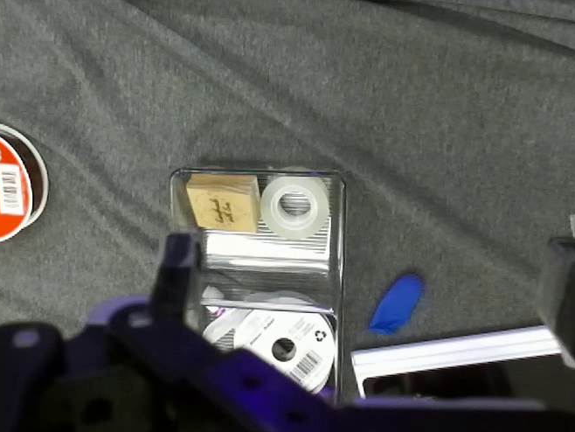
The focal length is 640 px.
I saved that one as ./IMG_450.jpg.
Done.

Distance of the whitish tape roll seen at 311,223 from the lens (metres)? 0.506
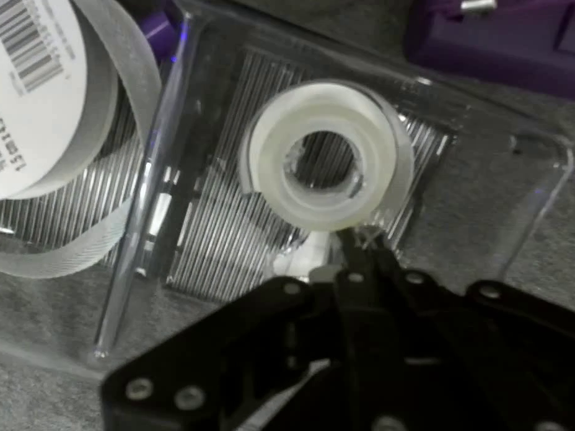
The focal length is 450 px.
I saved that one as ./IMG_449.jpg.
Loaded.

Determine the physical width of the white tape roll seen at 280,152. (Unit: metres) 0.065
